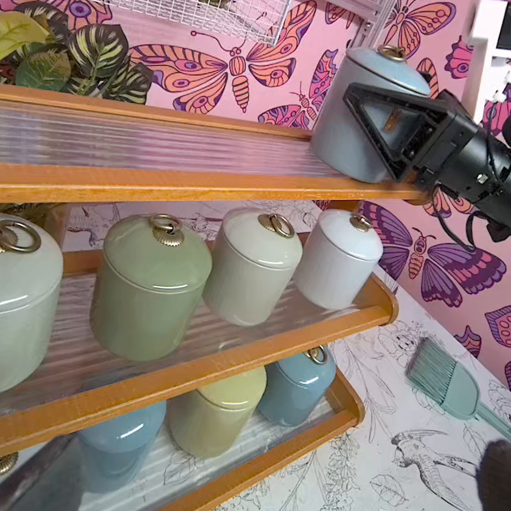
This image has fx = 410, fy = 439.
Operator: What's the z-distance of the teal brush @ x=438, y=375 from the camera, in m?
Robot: approx. 0.654 m
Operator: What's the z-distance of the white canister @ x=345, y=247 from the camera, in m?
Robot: approx. 0.394 m
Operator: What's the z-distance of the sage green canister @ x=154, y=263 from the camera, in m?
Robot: approx. 0.266 m
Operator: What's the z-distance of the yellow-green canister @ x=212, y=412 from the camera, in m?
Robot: approx. 0.371 m
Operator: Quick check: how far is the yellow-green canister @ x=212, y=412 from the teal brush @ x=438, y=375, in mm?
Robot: approx. 427 mm
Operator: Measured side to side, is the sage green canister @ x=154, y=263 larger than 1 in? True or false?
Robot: true
